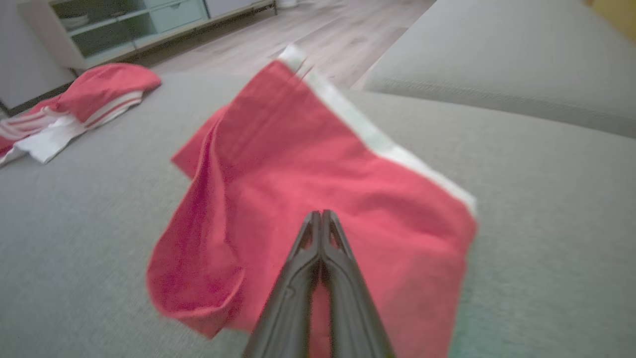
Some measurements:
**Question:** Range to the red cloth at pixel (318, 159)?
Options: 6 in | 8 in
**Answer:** 6 in

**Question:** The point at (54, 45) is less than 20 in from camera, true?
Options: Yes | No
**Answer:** No

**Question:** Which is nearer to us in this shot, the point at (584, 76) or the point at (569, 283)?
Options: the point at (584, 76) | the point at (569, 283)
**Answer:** the point at (569, 283)

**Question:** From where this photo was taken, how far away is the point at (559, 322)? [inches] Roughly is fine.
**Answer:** 5 in

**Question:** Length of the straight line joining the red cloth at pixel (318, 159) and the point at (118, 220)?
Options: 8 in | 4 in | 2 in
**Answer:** 8 in

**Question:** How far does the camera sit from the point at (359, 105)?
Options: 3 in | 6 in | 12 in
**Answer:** 12 in

